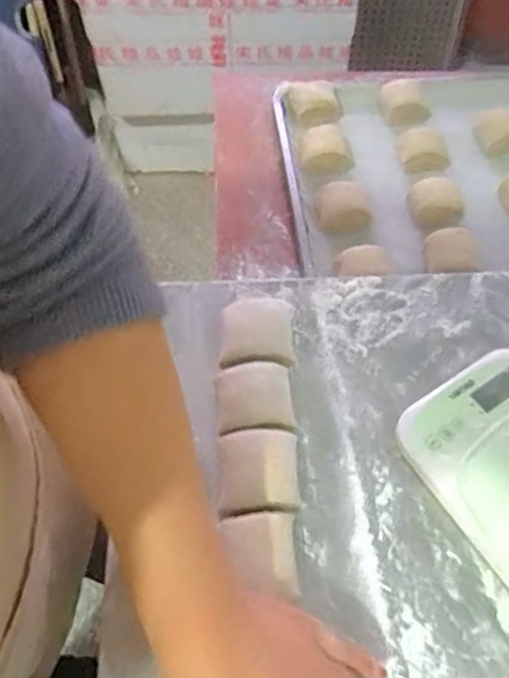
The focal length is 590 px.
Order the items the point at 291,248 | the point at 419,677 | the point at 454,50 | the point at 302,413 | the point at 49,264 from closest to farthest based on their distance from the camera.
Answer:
the point at 49,264, the point at 419,677, the point at 302,413, the point at 291,248, the point at 454,50

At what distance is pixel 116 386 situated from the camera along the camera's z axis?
313 mm

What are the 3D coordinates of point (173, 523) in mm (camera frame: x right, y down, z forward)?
(-43, 99, 322)

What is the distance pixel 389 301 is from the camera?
1.803 ft

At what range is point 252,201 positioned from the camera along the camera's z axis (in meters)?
0.758

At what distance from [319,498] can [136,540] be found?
178 millimetres

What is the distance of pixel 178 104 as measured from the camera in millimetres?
1406

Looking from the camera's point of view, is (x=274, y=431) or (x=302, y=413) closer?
(x=274, y=431)

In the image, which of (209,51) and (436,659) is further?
(209,51)

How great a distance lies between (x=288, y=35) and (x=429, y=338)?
1.040 metres

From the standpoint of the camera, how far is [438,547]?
437 millimetres

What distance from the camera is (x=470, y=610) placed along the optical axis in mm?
417

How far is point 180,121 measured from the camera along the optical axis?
1.499 metres

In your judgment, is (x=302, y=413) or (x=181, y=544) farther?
(x=302, y=413)

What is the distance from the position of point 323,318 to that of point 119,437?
0.269 m

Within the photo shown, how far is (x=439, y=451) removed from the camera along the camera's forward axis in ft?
1.517

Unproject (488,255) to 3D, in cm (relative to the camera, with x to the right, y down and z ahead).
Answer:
(27.9, -10.0, 67.9)

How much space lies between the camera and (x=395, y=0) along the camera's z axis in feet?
5.360

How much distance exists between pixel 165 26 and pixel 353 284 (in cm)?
96.4

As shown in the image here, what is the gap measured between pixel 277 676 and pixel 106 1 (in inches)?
51.30

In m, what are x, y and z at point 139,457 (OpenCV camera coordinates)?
(-0.060, 0.063, 0.320)

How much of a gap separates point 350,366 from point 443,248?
25.7cm

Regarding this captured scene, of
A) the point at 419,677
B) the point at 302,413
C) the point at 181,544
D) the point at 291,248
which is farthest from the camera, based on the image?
the point at 291,248
